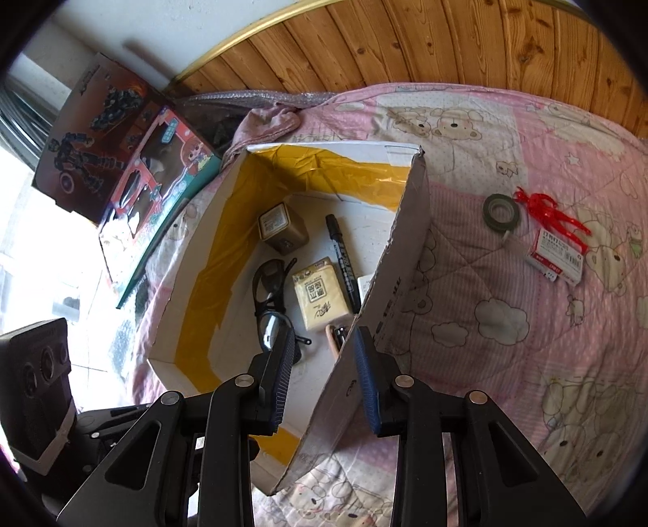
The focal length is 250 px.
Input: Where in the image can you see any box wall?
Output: [404, 243]
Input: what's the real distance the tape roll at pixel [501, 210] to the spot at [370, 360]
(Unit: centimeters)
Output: roughly 25.9 cm
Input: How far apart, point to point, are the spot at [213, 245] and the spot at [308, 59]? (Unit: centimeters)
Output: roughly 39.3 cm
